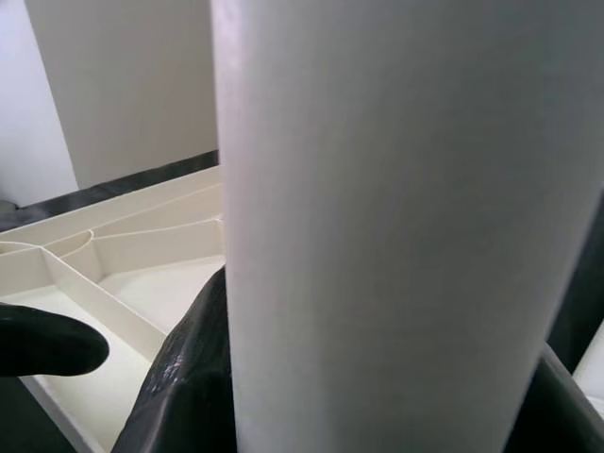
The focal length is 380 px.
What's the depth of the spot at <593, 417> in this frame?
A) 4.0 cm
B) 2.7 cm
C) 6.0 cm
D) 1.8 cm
C
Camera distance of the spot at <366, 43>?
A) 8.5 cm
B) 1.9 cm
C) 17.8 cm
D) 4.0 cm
D
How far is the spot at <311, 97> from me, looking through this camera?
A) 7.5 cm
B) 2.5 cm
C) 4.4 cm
C
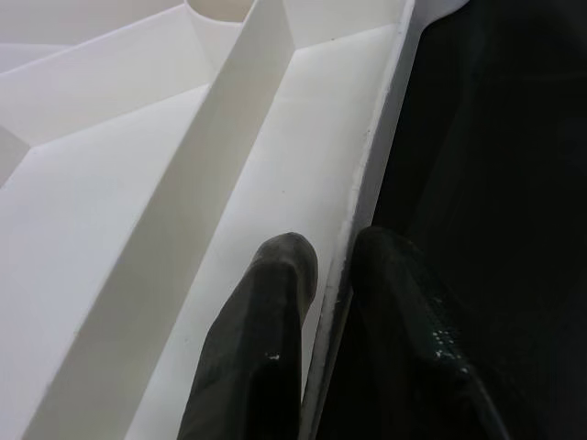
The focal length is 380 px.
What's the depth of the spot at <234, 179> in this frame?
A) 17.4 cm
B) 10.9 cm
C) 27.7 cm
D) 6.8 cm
A
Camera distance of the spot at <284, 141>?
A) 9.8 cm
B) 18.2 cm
B
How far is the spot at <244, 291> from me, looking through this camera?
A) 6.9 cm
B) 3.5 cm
A
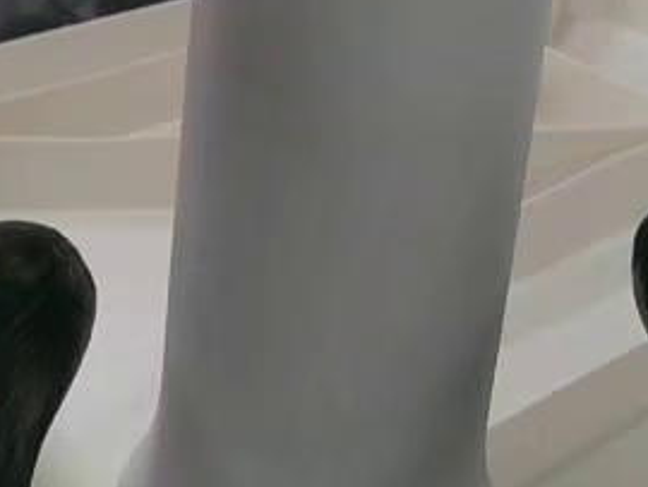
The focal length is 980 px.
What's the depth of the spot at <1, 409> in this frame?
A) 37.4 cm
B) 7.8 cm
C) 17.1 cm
B
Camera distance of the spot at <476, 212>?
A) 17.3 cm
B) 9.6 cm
B
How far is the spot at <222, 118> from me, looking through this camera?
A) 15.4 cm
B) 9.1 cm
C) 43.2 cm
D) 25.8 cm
B
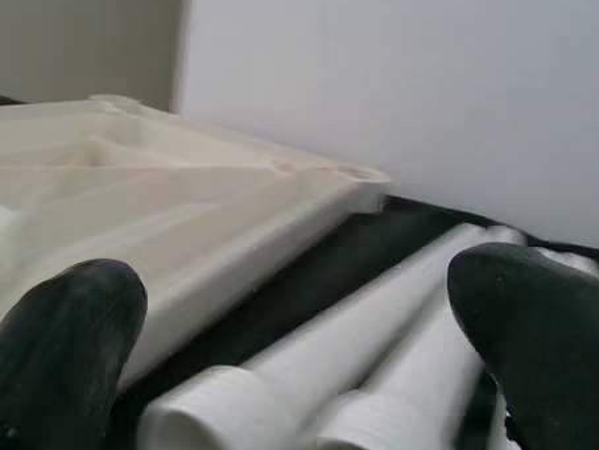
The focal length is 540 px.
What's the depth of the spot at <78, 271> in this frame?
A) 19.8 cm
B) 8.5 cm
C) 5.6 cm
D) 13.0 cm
B
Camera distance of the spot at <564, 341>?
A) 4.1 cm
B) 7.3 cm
B
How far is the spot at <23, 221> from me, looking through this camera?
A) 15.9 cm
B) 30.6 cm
B
